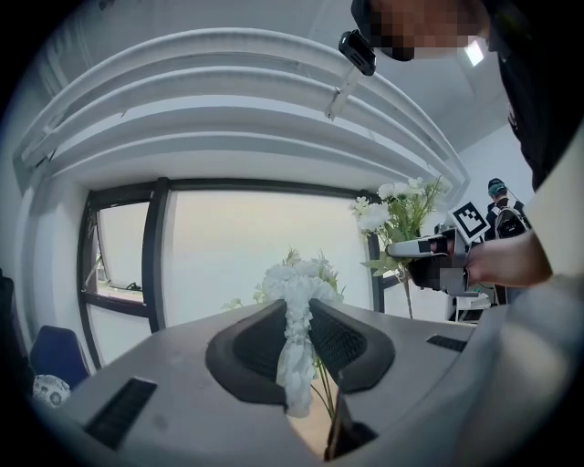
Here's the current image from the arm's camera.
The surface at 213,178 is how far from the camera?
Approximately 31.6 inches
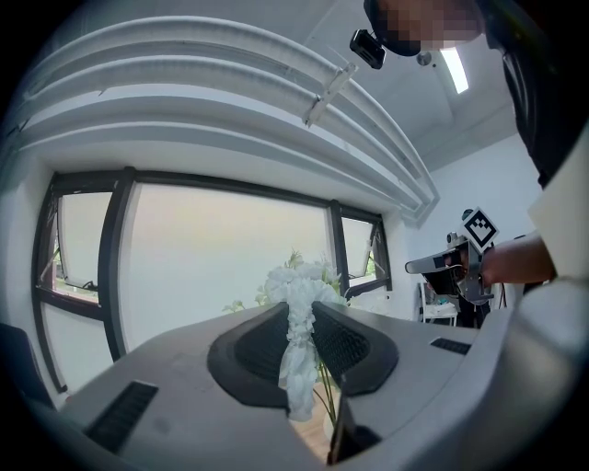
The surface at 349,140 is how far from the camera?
Approximately 30.9 inches
